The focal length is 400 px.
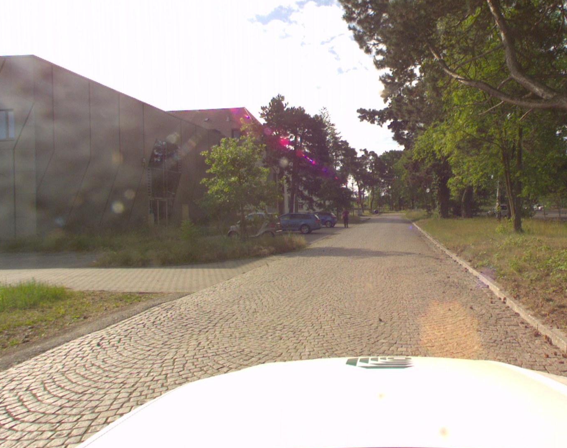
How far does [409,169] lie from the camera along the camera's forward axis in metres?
34.7

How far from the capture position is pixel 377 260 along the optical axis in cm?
1159

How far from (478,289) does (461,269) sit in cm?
255

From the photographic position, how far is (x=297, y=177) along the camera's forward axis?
5480 cm

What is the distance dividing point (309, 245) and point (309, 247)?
0.88 metres

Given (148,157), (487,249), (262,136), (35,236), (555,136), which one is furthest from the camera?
(262,136)

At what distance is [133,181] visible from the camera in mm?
32359

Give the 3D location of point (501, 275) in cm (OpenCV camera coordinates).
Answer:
(441, 105, 738)

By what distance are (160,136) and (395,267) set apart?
1175 inches

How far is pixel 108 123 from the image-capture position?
3033cm

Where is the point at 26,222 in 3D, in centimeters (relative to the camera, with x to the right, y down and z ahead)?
(-1317, -18, 2515)

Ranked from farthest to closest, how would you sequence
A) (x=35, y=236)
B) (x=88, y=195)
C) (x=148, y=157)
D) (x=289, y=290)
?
(x=148, y=157), (x=88, y=195), (x=35, y=236), (x=289, y=290)

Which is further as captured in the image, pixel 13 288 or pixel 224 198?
pixel 224 198

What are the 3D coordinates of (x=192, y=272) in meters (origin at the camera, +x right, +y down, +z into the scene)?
(-2.24, 1.25, 11.62)

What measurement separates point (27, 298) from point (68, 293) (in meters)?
0.65

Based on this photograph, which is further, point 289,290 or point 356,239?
point 356,239

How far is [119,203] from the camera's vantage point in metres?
31.3

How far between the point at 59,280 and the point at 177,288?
11.9 feet

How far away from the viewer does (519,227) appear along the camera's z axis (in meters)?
14.7

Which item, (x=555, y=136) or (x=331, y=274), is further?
(x=555, y=136)

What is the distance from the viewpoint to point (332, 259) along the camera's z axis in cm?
1231

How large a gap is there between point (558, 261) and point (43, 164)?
26.1 metres

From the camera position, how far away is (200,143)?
42.5 m
